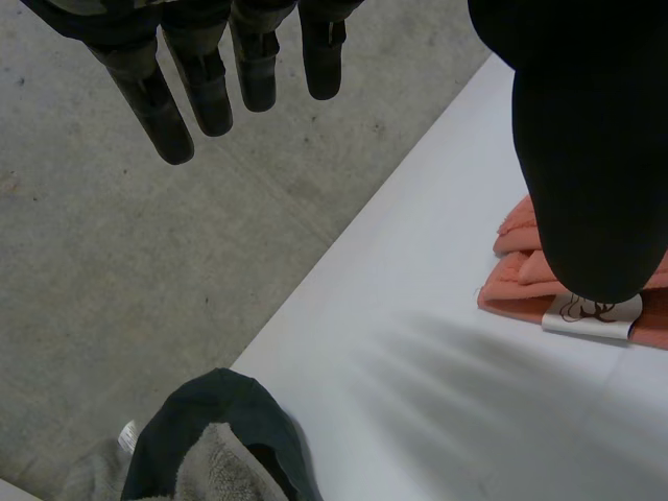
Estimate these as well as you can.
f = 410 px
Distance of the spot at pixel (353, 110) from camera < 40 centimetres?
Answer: Nope.
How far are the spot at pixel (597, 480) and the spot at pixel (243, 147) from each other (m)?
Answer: Roughly 0.616 metres.
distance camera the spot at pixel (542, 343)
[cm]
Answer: Roughly 23.3 centimetres.
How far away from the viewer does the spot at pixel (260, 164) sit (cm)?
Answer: Roughly 67.1 centimetres.
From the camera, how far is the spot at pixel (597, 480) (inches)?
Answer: Roughly 6.5 inches.
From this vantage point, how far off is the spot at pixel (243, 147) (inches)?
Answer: Roughly 26.0 inches.
